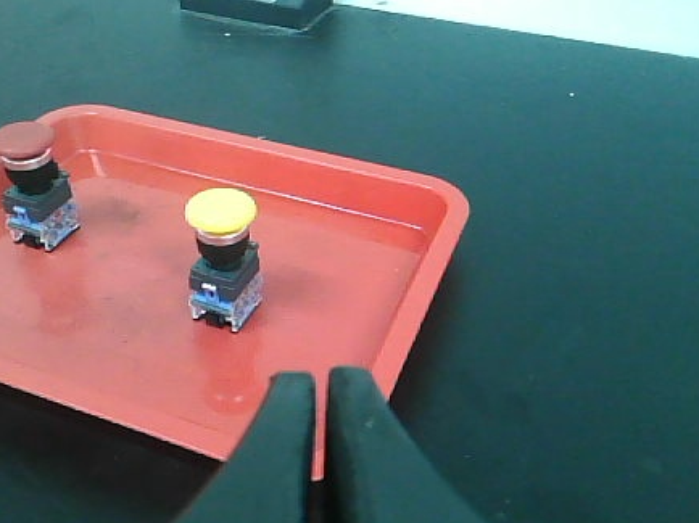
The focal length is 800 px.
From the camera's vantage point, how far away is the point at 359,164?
55.3cm

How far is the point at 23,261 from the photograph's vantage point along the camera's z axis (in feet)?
1.65

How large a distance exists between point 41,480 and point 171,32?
548 mm

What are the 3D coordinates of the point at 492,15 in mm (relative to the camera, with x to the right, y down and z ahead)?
(149, -258, 835)

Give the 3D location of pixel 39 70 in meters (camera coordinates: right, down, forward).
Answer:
(-0.289, -0.179, 0.731)

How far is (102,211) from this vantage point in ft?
1.80

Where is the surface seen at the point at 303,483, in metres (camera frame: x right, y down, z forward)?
(-0.005, 0.024, 0.088)

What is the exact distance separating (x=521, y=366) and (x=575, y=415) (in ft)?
0.13

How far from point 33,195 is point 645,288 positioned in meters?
0.39

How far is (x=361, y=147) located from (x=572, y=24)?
315mm

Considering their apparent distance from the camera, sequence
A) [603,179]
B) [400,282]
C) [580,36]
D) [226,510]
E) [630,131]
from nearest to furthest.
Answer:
1. [226,510]
2. [400,282]
3. [603,179]
4. [630,131]
5. [580,36]

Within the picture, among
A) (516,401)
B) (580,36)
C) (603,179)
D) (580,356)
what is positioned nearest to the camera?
(516,401)

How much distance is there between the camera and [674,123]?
682 millimetres

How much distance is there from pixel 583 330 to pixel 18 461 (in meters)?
0.32

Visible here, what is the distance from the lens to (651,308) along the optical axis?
0.49m

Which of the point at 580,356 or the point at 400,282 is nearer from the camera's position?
the point at 580,356

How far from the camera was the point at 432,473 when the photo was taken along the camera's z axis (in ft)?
0.28

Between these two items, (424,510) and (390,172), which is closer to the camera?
(424,510)

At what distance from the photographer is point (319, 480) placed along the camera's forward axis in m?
0.31

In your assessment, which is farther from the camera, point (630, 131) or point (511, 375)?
point (630, 131)

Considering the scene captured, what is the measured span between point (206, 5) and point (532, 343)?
1.828 feet

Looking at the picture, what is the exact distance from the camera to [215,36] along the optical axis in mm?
804

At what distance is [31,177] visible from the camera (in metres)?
0.48
